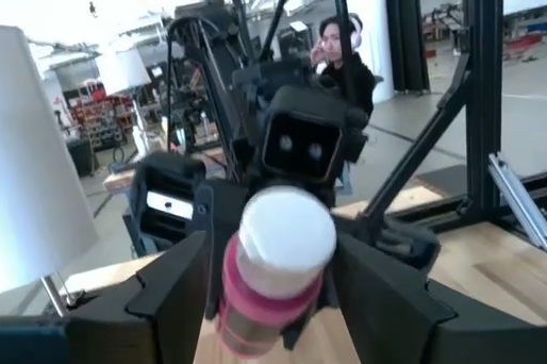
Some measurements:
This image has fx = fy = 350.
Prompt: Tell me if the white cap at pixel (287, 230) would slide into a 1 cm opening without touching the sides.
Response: no

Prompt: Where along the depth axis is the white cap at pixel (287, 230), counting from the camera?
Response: It's roughly 0.098 m from the lens.

